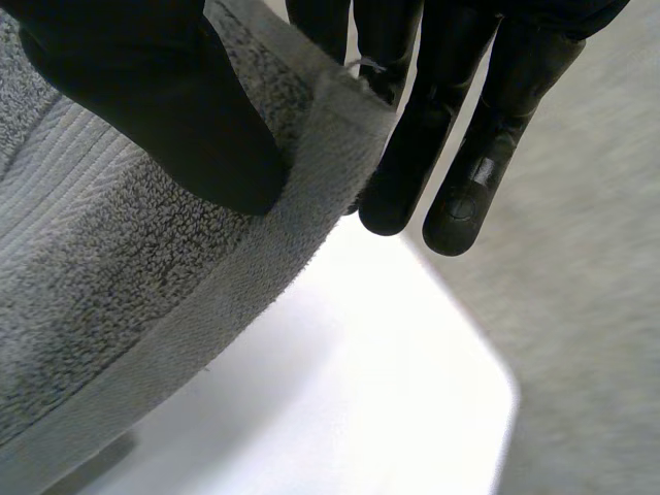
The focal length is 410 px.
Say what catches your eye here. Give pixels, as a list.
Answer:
- towel (114, 299)

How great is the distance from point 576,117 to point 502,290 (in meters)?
0.279

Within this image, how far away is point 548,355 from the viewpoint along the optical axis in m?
0.653

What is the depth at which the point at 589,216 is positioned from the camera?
568 millimetres

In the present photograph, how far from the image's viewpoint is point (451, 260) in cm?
69.6

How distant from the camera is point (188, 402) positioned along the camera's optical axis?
1.320 feet

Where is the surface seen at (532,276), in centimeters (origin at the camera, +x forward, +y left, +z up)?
(63.2, -32.3, -5.1)

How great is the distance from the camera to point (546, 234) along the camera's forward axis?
0.606 m

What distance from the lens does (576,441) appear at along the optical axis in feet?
2.185

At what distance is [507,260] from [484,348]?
0.156m

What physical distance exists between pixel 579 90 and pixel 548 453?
592 millimetres

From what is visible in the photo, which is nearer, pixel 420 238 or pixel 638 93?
pixel 638 93

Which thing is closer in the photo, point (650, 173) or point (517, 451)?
point (650, 173)

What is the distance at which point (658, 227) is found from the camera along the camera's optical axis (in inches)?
20.85

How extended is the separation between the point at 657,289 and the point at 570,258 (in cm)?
11.0

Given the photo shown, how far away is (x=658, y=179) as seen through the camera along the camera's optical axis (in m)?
0.516

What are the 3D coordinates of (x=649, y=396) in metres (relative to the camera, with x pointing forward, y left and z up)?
(0.591, -0.474, -0.224)
